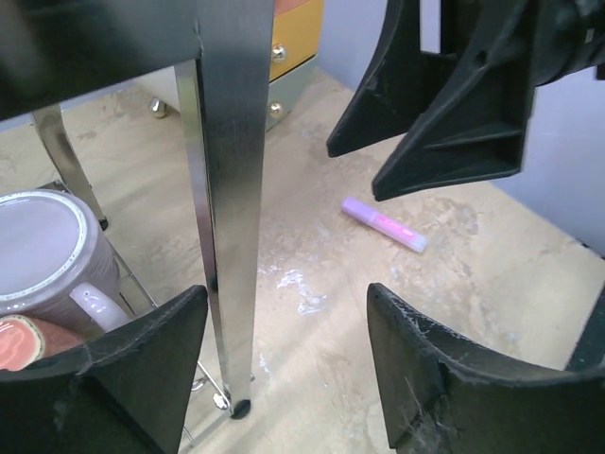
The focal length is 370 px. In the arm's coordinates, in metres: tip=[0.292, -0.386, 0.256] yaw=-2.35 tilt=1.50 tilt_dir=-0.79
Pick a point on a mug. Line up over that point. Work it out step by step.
Mug: pixel (60, 276)
Going straight down, the gripper lands at: (261, 418)
Gap right in the picture ~ -0.145 m
Gap up in the picture ~ 0.056 m
Picture right, in the arm's axes = (cos(yaw), sin(yaw)) = (cos(-2.35), sin(-2.35)) = (-0.703, -0.711)
Picture up, in the arm's axes = (-sin(yaw), cos(yaw)) = (0.711, -0.703)
Move = gap right * picture right + gap up * picture up = -0.145 * (-0.703, -0.711) + 0.056 * (0.711, -0.703) = (0.142, 0.064) m
Goal = tip + move = (0.292, -0.386) + (0.142, 0.064) = (0.434, -0.322) m
Length of the move = sqrt(0.142**2 + 0.064**2) = 0.156 m
Lined up before moving (within 0.02 m)? 0.156 >= 0.02, so no
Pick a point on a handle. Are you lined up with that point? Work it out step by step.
Handle: pixel (95, 303)
Going straight down, the gripper lands at: (261, 418)
Gap right in the picture ~ -0.123 m
Gap up in the picture ~ 0.045 m
Picture right, in the arm's axes = (cos(yaw), sin(yaw)) = (cos(-2.35), sin(-2.35)) = (-0.703, -0.711)
Picture up, in the arm's axes = (-sin(yaw), cos(yaw)) = (0.711, -0.703)
Move = gap right * picture right + gap up * picture up = -0.123 * (-0.703, -0.711) + 0.045 * (0.711, -0.703) = (0.118, 0.056) m
Goal = tip + move = (0.292, -0.386) + (0.118, 0.056) = (0.410, -0.330) m
Length of the move = sqrt(0.118**2 + 0.056**2) = 0.131 m
Lined up (within 0.02 m)? 0.131 >= 0.02, so no
